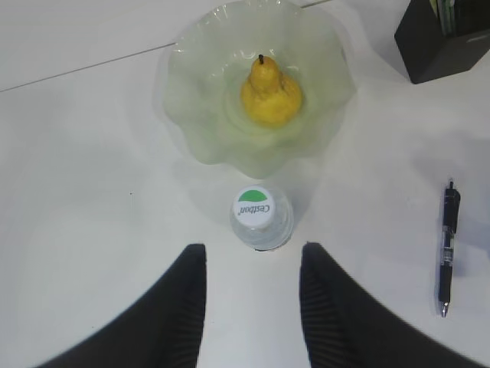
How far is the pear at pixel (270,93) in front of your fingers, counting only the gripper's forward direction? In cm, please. Roughly 31.6cm.
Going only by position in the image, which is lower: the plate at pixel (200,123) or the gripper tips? The gripper tips.
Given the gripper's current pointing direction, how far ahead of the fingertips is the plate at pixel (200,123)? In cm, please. Roughly 34.6cm.
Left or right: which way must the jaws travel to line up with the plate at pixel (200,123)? Left.
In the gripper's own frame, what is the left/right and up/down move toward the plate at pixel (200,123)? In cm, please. Left by 5.9cm / down by 3.6cm.
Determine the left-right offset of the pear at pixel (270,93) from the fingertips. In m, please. Right by 0.023m.
